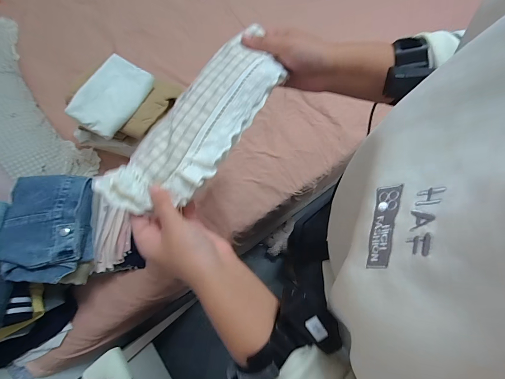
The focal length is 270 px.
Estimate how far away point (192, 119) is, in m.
0.285
